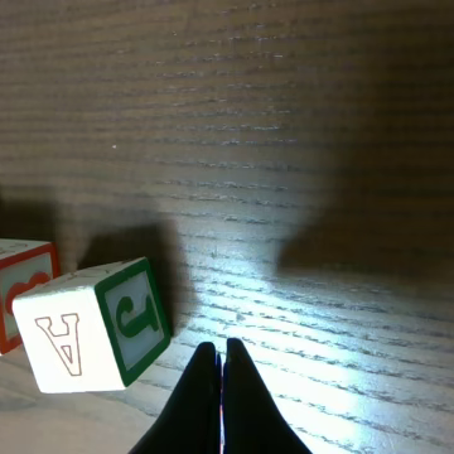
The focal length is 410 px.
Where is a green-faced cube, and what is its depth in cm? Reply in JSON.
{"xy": [92, 320], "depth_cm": 10.6}
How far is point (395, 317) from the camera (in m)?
0.109
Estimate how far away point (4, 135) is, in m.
0.142
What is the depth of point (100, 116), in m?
0.127
